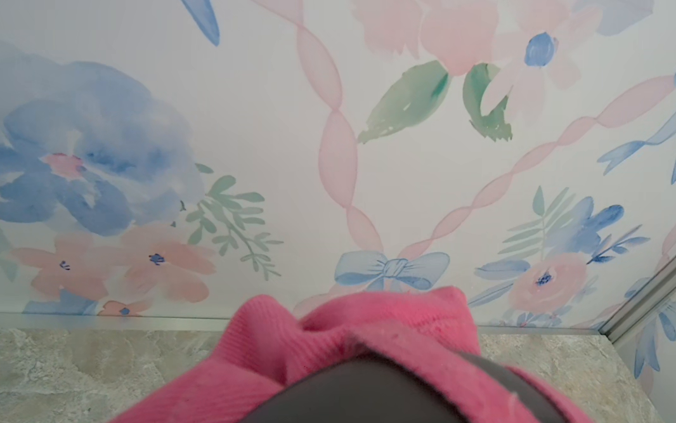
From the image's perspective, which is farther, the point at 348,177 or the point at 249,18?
the point at 348,177

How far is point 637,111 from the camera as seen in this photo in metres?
0.426

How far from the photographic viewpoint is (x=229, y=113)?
1.146 feet

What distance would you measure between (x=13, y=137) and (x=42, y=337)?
15.7 centimetres

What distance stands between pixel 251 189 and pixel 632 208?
1.610ft

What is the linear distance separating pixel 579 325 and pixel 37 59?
77.8 cm

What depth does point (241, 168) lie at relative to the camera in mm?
378

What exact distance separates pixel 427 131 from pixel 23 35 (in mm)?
278

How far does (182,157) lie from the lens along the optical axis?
36.2 centimetres

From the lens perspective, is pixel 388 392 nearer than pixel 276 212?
Yes

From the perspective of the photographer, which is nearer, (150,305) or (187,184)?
(187,184)

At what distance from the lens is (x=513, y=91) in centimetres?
38.4

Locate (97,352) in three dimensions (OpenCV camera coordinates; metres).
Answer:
(-0.202, 0.116, 0.393)

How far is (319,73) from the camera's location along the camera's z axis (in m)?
0.344

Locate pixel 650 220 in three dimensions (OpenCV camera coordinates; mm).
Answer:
(450, 9, 551)

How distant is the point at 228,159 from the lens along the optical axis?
1.216 ft

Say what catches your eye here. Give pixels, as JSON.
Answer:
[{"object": "waistband", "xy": [273, 342]}]

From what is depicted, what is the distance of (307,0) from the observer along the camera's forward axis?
31.4cm
